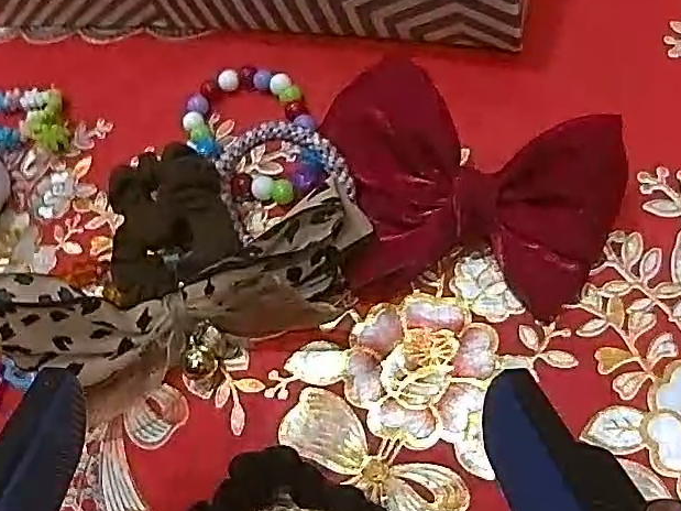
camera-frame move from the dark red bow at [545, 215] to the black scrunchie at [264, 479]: 9.1 cm to the left, 8.7 cm down and 0.3 cm forward
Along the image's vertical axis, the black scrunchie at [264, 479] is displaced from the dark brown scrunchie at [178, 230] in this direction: down.
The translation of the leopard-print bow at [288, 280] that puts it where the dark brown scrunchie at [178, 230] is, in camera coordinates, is 4.1 cm to the left, 1.5 cm up and 3.2 cm forward.
